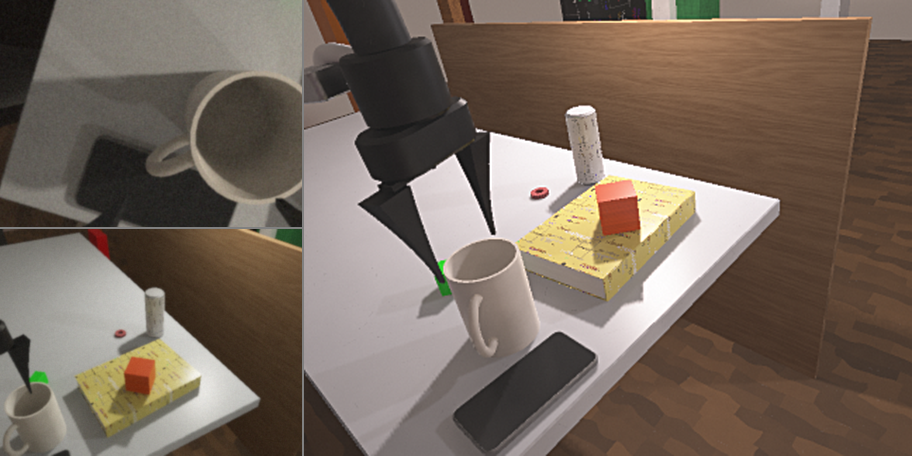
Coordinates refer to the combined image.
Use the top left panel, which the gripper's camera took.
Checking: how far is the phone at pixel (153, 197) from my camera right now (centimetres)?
30.2 cm.

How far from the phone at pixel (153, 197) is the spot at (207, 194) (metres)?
0.050 m.

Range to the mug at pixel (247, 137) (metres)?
0.293 m.

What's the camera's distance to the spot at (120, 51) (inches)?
11.6 in.

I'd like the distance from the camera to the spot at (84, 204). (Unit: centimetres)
30.8 cm.

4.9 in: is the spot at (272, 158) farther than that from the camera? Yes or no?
Yes.

